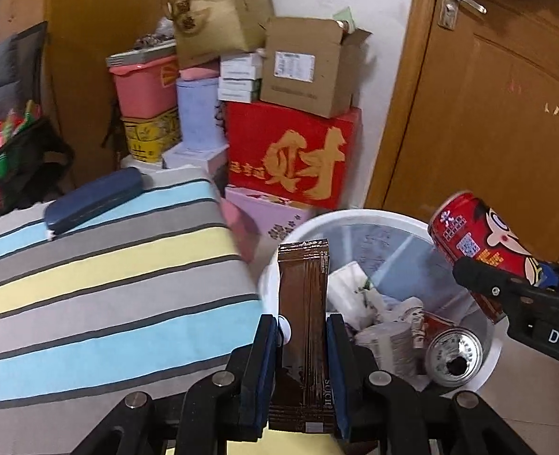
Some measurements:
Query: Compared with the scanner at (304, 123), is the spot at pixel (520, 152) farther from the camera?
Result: Not visible
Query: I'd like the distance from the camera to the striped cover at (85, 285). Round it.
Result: 23 cm
